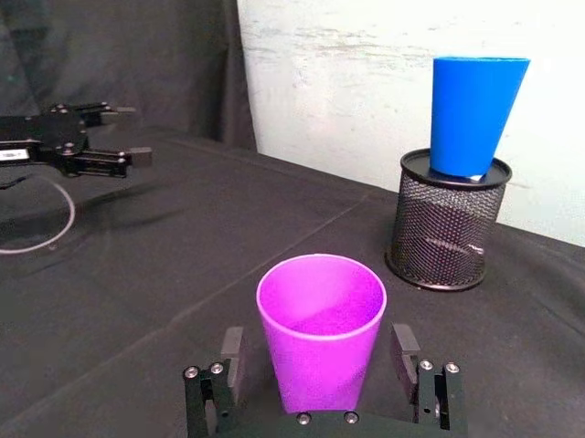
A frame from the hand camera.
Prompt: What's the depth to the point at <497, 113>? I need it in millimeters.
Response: approximately 247 millimeters

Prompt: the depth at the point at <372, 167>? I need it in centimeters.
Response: approximately 82.3 centimeters

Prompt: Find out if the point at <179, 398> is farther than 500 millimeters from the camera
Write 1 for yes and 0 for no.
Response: 0

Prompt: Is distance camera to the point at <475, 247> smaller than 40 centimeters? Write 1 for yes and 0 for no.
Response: 1

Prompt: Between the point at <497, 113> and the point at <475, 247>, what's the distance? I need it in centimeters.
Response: approximately 10.4 centimeters

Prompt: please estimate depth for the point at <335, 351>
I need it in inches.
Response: approximately 6.0 inches

